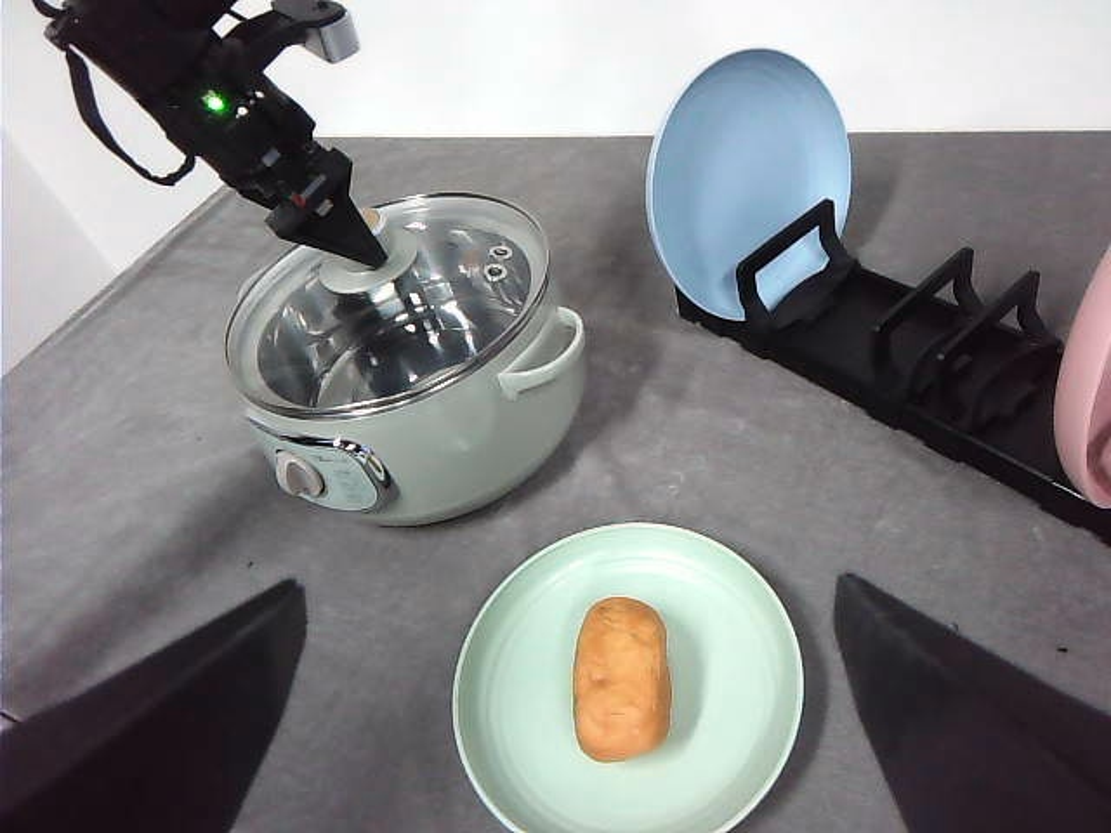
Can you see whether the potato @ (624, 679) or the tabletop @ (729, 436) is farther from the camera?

tabletop

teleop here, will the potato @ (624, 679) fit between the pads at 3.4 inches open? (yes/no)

yes

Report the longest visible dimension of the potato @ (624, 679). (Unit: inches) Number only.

3.4

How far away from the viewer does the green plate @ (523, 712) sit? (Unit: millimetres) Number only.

462

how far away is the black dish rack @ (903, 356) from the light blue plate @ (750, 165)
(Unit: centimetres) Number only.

19.3

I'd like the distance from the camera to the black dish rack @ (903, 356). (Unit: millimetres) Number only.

576

